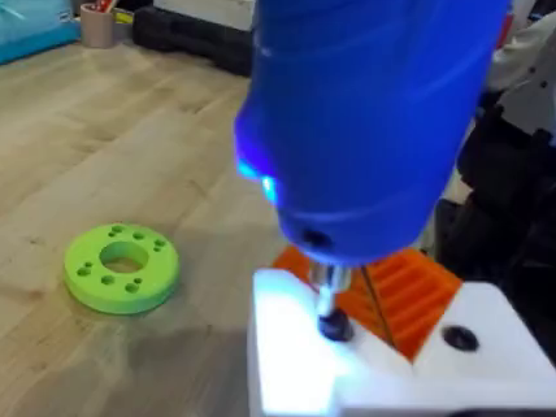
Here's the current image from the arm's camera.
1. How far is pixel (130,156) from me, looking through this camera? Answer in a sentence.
That's 20.6in.
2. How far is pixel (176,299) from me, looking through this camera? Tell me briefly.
About 14.5in.
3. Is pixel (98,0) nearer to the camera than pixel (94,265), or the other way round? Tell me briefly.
Pixel (94,265), by the look of it.
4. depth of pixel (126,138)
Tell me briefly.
Estimated at 21.9in.
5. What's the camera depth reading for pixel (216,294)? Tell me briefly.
Looks like 15.1in.
